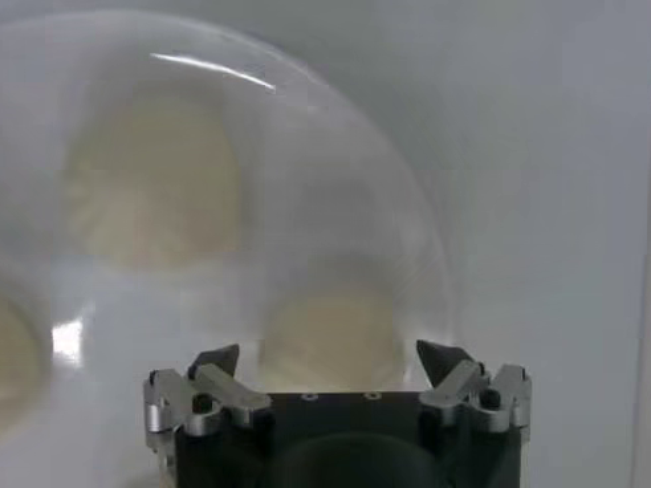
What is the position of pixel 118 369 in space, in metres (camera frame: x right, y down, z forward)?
(-0.106, 0.064, 0.218)

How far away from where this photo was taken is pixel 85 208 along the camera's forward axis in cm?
20.7

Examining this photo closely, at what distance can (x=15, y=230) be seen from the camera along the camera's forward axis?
0.654ft

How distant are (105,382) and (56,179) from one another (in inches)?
4.06

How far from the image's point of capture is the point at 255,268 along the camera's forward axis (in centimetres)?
23.2

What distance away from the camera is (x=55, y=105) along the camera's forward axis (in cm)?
19.5

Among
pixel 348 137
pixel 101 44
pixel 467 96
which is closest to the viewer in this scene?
pixel 101 44

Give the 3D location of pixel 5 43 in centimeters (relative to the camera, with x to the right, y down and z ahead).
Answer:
(-13.5, -8.5, 18.0)

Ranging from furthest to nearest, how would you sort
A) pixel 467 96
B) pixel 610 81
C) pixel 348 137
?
pixel 610 81, pixel 467 96, pixel 348 137

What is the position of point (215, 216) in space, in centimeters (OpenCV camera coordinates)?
(-5.7, -1.4, 22.4)

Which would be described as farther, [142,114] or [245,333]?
[245,333]

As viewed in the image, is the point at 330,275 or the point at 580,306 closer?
the point at 330,275

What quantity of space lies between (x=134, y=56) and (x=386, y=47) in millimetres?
133

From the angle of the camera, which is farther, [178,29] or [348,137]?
[348,137]

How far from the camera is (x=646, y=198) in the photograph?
299mm

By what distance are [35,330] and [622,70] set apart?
374 millimetres

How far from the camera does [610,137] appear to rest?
288 millimetres

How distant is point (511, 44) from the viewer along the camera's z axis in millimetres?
265

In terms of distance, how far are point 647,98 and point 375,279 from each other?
22.1 centimetres

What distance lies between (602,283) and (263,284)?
0.227 metres

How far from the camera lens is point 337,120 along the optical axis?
0.740 feet

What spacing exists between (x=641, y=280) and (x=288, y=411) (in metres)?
0.276

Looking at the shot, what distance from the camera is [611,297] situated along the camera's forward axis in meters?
0.298
